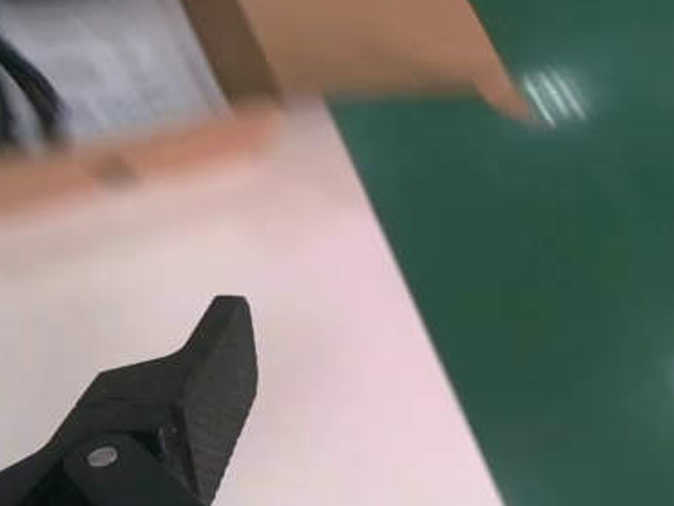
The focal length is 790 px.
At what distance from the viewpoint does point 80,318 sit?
390mm

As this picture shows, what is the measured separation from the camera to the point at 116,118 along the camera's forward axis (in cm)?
45.5

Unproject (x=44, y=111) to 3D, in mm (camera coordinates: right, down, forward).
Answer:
(-147, -72, 433)

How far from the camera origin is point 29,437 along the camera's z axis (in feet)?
1.190

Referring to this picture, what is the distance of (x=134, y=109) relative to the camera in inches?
18.11

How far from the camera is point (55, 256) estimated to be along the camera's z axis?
39.7cm

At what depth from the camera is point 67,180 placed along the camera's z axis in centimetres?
39.3

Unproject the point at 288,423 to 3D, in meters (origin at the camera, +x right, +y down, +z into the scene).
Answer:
(-0.023, 0.087, 0.408)

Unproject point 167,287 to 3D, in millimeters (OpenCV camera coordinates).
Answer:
(-82, 18, 412)

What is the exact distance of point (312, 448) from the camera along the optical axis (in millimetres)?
409

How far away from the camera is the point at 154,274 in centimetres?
41.3

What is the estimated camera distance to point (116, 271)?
40.6 centimetres
